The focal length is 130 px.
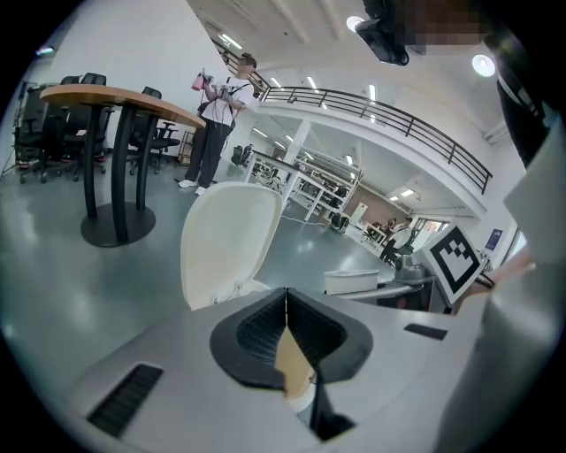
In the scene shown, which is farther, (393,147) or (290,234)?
(393,147)

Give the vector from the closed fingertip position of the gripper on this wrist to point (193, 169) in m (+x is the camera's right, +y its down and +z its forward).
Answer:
(-1.122, -0.755, 1.273)

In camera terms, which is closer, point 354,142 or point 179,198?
point 179,198

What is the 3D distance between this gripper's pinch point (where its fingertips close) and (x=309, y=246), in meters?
1.531

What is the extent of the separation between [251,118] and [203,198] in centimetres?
675.0

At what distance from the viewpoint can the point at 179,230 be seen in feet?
2.714

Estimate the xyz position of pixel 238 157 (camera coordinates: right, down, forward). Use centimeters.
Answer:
(-191.2, -288.1, 508.6)

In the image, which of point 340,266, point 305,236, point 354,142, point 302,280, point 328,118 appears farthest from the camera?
point 354,142

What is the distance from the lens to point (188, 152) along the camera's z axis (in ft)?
7.030

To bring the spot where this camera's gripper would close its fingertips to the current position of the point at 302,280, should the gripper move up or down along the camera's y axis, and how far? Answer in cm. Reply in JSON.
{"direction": "down", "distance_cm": 37.3}

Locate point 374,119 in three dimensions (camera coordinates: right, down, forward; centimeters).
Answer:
(229.6, -270.2, 244.7)

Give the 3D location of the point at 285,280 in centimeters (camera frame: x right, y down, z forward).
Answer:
(1.0, 39.6, 92.3)

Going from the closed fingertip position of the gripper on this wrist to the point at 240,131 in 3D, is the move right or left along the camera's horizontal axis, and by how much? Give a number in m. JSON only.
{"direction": "left", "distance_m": 1.861}

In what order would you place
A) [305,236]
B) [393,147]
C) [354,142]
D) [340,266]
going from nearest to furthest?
[340,266], [305,236], [393,147], [354,142]

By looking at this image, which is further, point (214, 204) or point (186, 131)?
point (186, 131)

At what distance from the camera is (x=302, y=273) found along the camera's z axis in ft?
3.540

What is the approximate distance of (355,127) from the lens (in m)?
2.475

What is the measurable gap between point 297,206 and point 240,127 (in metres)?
4.512

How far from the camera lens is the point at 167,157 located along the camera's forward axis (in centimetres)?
194.4

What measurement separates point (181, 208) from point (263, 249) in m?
1.216

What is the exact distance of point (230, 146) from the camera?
16.078ft

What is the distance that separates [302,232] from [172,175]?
2.108 meters

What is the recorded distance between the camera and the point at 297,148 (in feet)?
10.927

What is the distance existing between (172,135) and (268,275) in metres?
2.912

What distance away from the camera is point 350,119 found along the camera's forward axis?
243.5 cm

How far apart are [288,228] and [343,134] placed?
309.8cm

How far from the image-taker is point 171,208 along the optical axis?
975 millimetres
